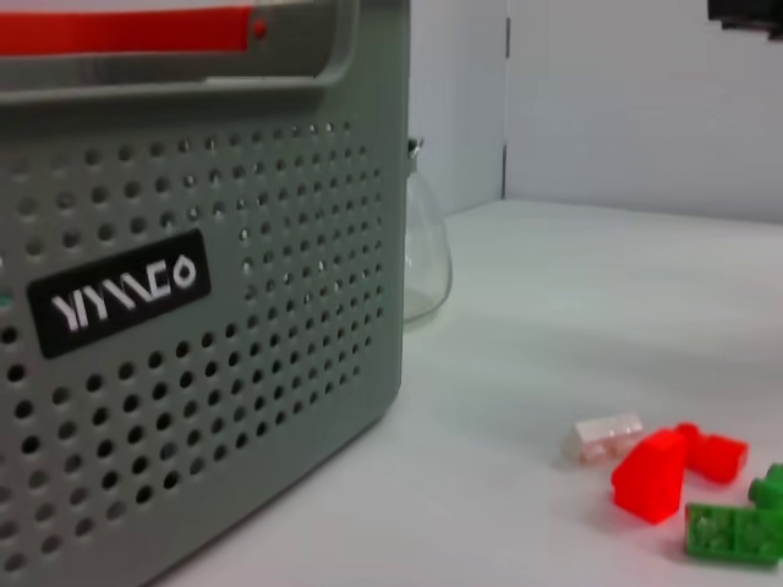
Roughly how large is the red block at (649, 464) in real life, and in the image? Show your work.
True span ≈ 3.3 cm
Opposite edges: (642, 519), (653, 434)
Apparent span = √((653 − 642)² + (519 − 434)²) = 86 px
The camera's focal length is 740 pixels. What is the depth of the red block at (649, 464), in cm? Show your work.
Distance from the camera = focal length × true span / apparent span = 740 × 3.3 / 86 = 28.4 cm
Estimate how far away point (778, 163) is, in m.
0.761
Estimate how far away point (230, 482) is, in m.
0.265
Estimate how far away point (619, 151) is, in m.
0.842
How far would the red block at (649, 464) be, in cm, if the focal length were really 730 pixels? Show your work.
Distance from the camera = focal length × true span / apparent span = 730 × 3.3 / 86 = 28.0 cm
